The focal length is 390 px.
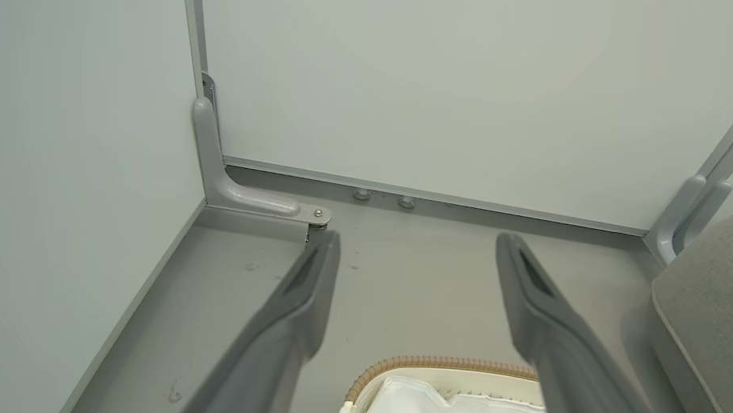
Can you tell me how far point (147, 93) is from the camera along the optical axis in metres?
0.459

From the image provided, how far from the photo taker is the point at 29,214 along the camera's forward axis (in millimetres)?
324

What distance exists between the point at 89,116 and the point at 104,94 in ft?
0.097

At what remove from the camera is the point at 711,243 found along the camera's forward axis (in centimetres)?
50.8

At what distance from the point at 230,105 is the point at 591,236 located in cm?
83.2

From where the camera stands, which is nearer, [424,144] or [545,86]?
[545,86]

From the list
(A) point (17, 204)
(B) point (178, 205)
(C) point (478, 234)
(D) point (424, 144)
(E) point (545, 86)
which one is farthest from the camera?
(C) point (478, 234)

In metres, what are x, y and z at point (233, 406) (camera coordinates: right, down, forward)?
(-0.021, 0.032, 0.062)

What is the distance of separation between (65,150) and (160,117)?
15.7cm

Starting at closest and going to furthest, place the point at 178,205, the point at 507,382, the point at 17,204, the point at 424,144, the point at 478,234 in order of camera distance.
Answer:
the point at 17,204
the point at 507,382
the point at 178,205
the point at 424,144
the point at 478,234

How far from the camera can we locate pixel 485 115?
0.685m

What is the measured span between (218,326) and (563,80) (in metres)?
0.675

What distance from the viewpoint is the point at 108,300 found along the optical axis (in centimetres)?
44.6

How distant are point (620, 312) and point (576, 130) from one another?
0.365 m

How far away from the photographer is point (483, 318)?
25.73 inches

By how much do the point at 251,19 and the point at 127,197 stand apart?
337mm

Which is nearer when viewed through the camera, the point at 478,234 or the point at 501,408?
the point at 501,408

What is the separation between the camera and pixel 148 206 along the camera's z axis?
1.639ft

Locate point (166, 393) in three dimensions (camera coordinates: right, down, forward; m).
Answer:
(-0.252, 0.236, 0.500)

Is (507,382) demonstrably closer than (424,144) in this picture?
Yes

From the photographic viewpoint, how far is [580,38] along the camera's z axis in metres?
0.594

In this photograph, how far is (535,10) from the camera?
57.8 centimetres

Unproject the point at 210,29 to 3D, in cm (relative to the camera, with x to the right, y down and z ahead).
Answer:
(-24.1, -27.6, 63.6)
